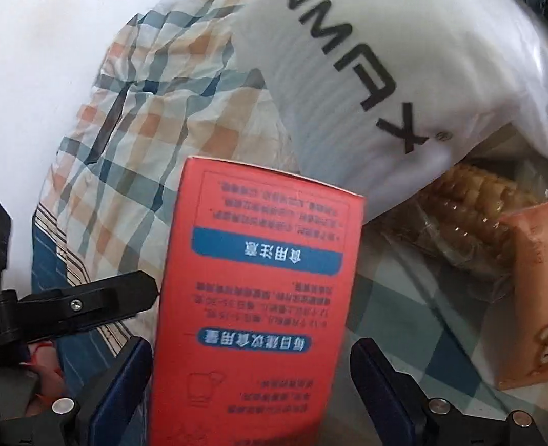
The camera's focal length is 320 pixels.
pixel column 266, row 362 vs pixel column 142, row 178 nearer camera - Pixel column 266, row 362.
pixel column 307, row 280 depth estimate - 0.08 m.
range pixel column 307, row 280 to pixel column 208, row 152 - 0.22 m.
